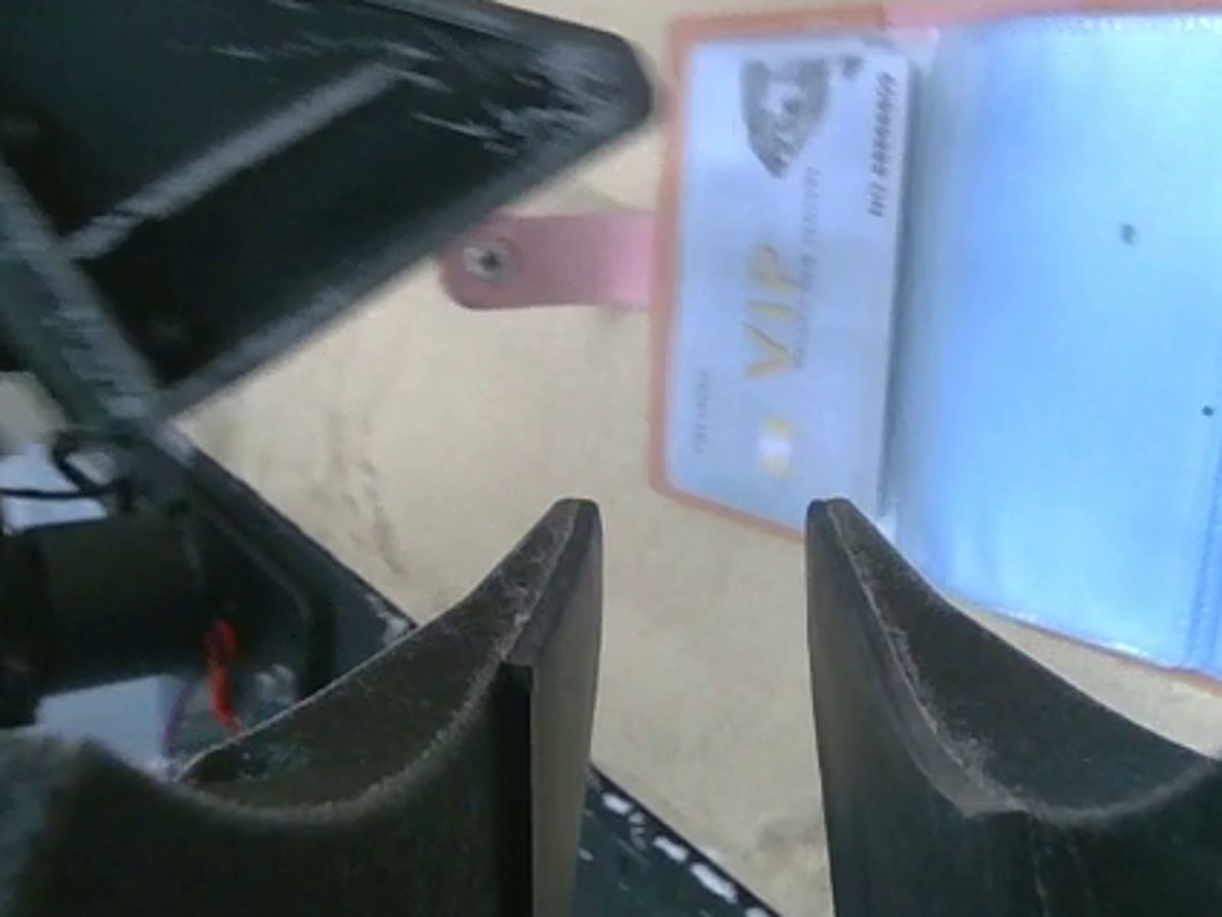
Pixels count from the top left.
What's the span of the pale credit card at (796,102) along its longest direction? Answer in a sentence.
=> Along its longest axis, the pale credit card at (796,102) measures 0.095 m.
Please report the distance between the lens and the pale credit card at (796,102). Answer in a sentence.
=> The camera depth at the pale credit card at (796,102) is 0.246 m.
